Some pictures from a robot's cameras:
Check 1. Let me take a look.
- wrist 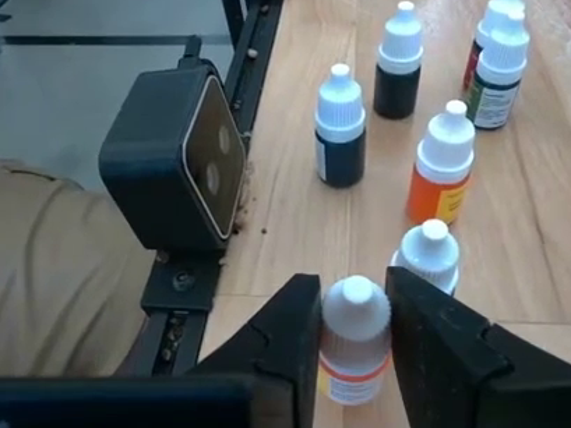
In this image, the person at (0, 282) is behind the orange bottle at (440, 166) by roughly 28.7 centimetres.
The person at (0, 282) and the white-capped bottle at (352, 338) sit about 43.2 centimetres from each other.
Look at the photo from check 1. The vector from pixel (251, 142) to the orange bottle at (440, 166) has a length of 9.0 centimetres.
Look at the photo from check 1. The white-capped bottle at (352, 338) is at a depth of 9.4 centimetres.
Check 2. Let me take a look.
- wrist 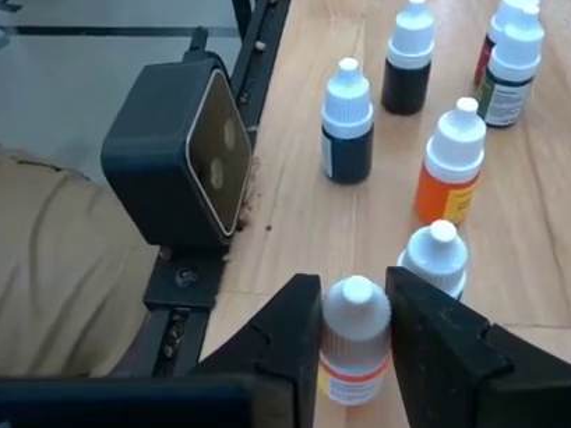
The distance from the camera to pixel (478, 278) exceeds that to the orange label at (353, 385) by 3.8 centimetres.
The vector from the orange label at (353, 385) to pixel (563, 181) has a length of 11.9 centimetres.
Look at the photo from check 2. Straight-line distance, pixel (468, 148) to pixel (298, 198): 6.7 centimetres.
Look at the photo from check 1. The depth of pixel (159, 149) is 12.6 centimetres.
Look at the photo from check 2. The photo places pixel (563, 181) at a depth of 16.5 centimetres.
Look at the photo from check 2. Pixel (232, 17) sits 188.9 centimetres from the camera.
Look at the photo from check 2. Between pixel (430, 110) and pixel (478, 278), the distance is 8.4 centimetres.
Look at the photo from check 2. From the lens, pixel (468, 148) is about 13.0 centimetres away.
